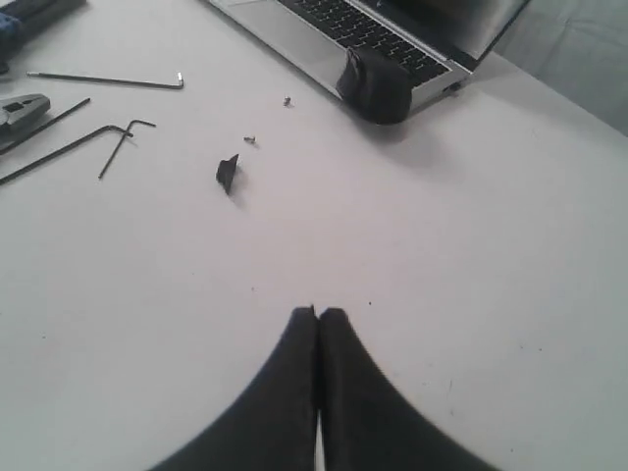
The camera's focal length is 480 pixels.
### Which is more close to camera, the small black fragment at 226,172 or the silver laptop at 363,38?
small black fragment

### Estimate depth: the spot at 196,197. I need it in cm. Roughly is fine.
32

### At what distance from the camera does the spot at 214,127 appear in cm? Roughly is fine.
38

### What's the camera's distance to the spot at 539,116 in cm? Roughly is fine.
60

